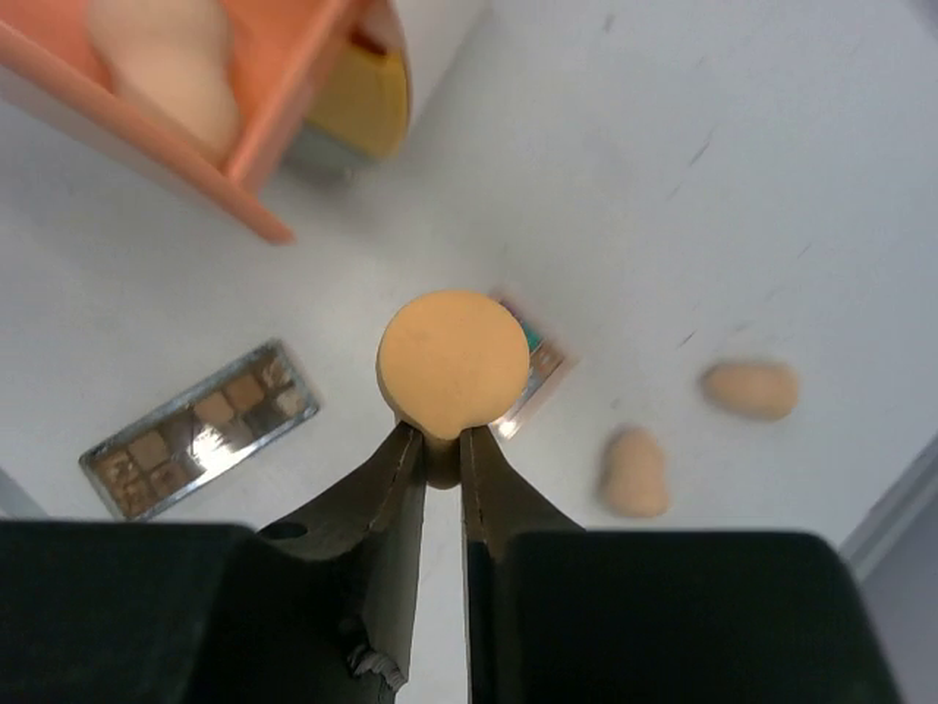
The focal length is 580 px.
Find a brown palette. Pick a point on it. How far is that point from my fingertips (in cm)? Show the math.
Where the fingertips would meet: at (444, 424), depth ≈ 14.9 cm
Brown palette: at (198, 429), depth ≈ 34.3 cm
Ahead = object depth - fingertip depth = 34.3 - 14.9 = 19.4 cm
Right of the fingertips ≈ -15.6 cm
Down from the fingertips ≈ 2.4 cm
Total distance = √(ahead² + right² + down²) = √(19.4² + (-15.6)² + 2.4²) = 25.0 cm
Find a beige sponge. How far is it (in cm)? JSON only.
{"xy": [452, 357], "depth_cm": 13.0}
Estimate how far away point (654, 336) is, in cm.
39.8
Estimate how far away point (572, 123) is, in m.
0.396
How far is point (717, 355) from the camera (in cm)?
40.5
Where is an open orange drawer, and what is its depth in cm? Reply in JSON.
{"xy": [279, 140], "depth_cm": 17.4}
